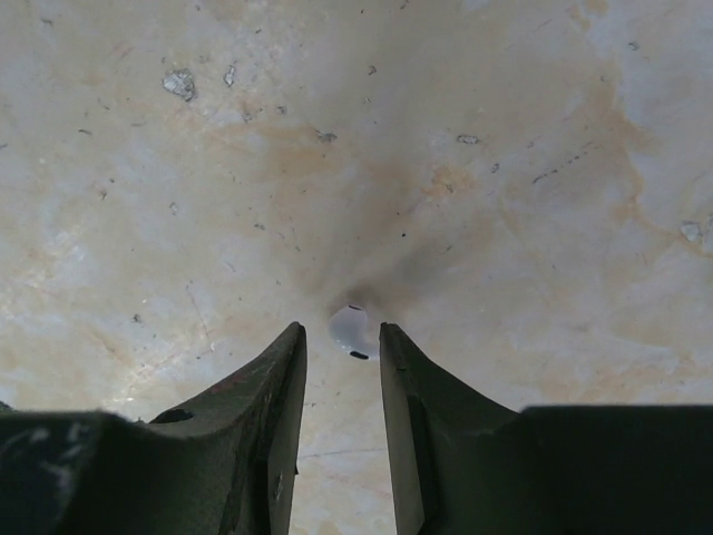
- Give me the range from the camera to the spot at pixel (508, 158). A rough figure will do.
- roughly 5 inches
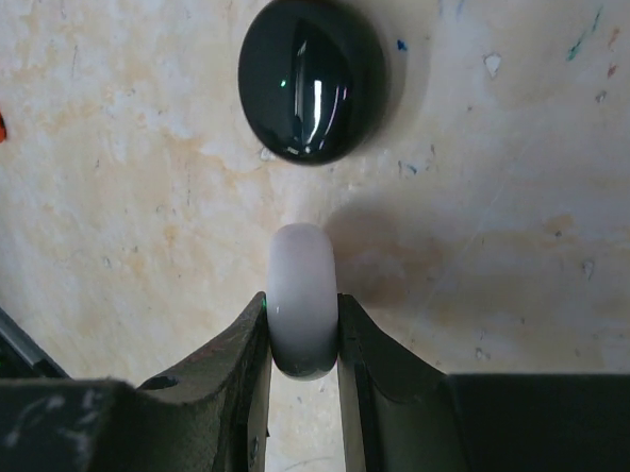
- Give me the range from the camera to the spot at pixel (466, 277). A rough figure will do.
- roughly 5 inches
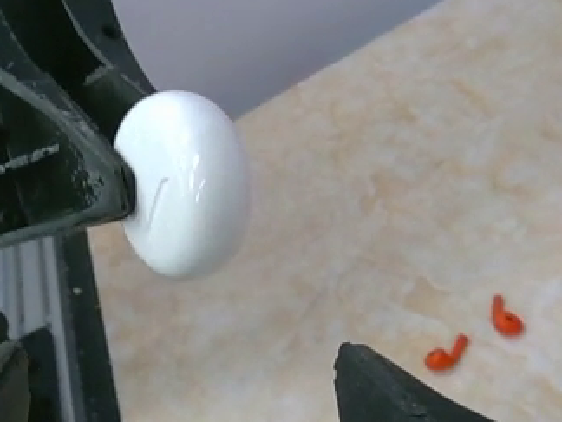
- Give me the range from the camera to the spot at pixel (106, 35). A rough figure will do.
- roughly 9 inches
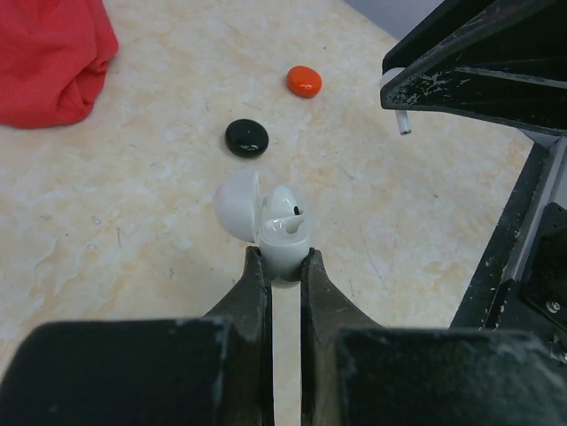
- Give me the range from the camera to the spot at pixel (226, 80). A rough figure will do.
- roughly 17 inches
